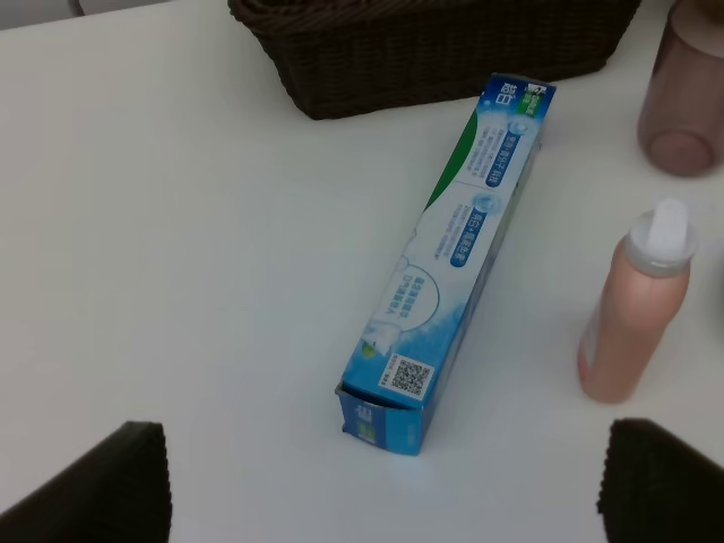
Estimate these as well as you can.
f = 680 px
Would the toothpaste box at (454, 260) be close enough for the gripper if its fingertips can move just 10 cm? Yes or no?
No
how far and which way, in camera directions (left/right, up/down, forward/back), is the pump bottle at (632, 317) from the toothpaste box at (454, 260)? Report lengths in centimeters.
7.1 to the right; 2.6 down; 5.1 back
